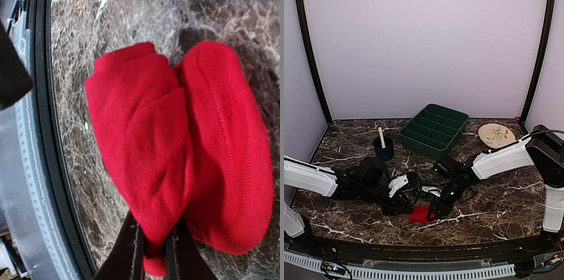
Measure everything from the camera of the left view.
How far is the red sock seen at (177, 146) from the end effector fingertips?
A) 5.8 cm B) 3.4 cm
B)
